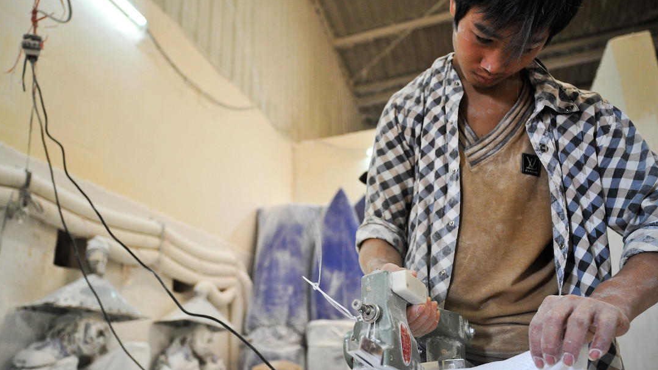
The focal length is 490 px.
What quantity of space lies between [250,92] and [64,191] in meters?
2.12

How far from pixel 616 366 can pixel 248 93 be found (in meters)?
3.19

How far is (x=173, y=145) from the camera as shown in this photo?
263 centimetres

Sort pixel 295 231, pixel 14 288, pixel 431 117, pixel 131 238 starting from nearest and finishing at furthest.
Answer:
pixel 431 117, pixel 14 288, pixel 131 238, pixel 295 231

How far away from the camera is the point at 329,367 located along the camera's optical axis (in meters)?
2.73

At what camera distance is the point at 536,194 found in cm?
102

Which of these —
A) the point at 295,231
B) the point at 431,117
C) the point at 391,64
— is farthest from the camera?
the point at 391,64

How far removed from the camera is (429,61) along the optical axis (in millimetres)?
6246

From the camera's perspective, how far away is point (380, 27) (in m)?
5.88

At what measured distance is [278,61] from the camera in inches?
173

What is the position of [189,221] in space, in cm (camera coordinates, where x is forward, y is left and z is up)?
(269, 78, -20)

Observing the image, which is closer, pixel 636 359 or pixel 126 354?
pixel 126 354

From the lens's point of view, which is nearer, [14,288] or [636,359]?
[14,288]

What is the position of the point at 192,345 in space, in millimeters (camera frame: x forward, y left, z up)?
(2312, 650, -761)

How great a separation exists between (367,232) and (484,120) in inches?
14.1

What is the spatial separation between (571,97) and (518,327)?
1.60ft

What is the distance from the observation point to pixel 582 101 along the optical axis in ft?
3.45

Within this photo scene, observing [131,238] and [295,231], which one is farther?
[295,231]

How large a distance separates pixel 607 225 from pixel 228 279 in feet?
7.32

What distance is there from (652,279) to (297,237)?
8.17 ft

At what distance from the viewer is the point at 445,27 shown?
19.0 ft

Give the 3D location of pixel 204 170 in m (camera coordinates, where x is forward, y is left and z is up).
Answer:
(2.91, 0.75, 0.09)

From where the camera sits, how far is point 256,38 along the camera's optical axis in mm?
3972
